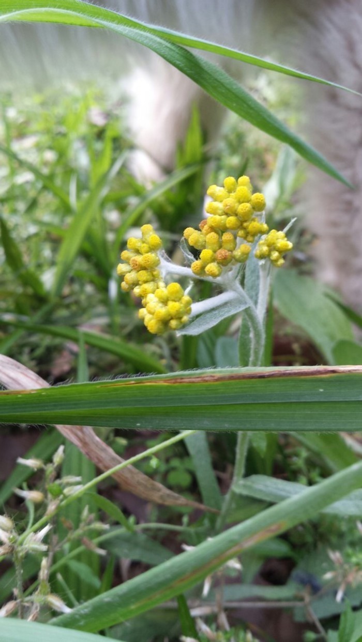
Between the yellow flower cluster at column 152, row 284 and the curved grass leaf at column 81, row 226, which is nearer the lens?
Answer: yellow flower cluster
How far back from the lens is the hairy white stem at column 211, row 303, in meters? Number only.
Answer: 0.163
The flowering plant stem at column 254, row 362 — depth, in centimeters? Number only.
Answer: 18.7
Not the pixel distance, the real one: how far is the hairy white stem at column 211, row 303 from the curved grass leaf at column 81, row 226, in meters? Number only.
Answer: 0.171
